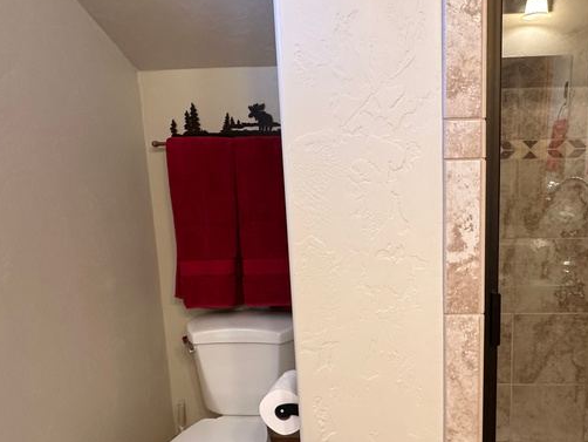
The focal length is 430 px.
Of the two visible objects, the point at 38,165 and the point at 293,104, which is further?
the point at 38,165

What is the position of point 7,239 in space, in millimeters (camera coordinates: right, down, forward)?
(-723, 61, 1364)

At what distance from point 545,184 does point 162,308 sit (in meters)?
1.64

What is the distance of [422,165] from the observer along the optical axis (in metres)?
0.80

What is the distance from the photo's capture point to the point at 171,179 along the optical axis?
1.79m

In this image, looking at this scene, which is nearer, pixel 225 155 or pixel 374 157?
pixel 374 157

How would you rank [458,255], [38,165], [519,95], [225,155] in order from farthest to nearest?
[225,155], [38,165], [519,95], [458,255]

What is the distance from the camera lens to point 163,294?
1991 mm

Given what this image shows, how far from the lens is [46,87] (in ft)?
4.97

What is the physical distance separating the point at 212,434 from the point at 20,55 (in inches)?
51.3

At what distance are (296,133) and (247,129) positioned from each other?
0.97 m

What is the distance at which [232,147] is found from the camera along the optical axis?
1733mm

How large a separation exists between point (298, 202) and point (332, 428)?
1.65ft

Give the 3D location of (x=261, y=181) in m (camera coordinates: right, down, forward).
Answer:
(-0.09, -0.14, 1.71)

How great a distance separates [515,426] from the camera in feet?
4.61

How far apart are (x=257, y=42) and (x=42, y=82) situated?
0.66m

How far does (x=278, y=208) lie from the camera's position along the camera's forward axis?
5.56 feet

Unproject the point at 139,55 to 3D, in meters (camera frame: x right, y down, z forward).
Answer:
(-0.53, -0.61, 1.84)

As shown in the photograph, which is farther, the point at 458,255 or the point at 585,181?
the point at 585,181

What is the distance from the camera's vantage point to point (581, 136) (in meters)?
1.37

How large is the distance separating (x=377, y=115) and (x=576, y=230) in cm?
111

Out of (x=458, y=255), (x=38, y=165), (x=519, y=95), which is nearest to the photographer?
(x=458, y=255)

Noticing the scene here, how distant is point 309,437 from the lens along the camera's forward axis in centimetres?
94
